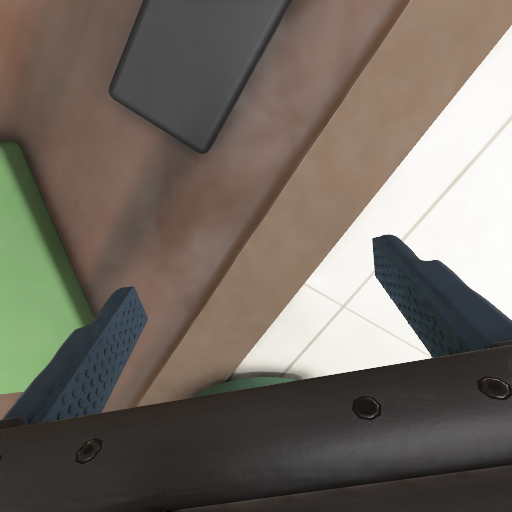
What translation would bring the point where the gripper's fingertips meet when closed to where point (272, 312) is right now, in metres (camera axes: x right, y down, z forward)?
(0.034, 0.102, 0.500)

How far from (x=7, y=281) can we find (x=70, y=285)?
0.100 ft

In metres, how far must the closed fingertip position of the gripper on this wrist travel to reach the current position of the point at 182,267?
0.059

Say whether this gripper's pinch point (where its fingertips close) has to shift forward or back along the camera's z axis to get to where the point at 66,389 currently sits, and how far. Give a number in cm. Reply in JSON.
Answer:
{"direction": "back", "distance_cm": 5.4}

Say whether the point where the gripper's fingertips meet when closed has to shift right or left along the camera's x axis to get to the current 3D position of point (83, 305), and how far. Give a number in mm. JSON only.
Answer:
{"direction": "left", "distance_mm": 102}

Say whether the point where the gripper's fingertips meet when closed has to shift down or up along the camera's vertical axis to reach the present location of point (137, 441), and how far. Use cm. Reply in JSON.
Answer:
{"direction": "down", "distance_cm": 2.2}

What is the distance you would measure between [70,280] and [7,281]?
3.0cm

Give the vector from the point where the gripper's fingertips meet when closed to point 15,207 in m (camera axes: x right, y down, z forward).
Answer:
(-0.117, -0.035, 0.006)

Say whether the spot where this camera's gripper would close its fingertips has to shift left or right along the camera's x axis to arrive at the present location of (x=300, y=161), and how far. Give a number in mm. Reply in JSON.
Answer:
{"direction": "right", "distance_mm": 25}

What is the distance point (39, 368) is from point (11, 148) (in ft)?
0.432

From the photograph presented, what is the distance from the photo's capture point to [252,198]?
0.175 m

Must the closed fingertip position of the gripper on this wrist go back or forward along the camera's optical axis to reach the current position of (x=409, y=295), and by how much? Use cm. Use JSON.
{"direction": "back", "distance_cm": 4.1}

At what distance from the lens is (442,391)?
0.054 meters

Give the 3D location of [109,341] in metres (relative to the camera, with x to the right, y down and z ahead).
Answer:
(-0.056, 0.033, 0.123)

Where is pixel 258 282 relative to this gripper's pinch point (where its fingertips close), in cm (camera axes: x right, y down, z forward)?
(0.6, 3.9, 47.1)

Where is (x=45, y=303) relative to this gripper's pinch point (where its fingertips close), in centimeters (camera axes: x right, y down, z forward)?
(-11.7, 1.5, 3.0)

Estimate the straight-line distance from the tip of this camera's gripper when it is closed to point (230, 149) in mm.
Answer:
68

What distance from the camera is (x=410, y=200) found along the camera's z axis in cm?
56.3

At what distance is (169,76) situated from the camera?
5.41 inches

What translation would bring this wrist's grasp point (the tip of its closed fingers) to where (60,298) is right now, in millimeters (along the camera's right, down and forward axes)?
(-108, 12, 28)
